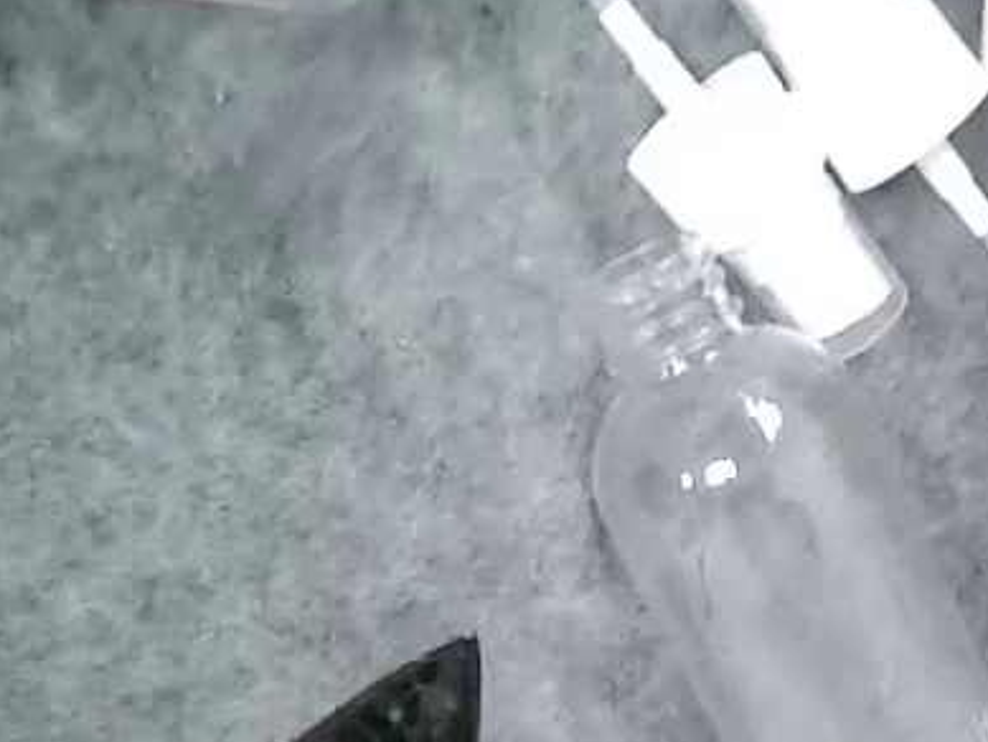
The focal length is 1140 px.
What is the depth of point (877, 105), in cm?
16.3
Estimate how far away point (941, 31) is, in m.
0.161
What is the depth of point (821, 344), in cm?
17.6
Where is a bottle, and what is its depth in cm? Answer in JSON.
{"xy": [758, 509], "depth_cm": 19.4}
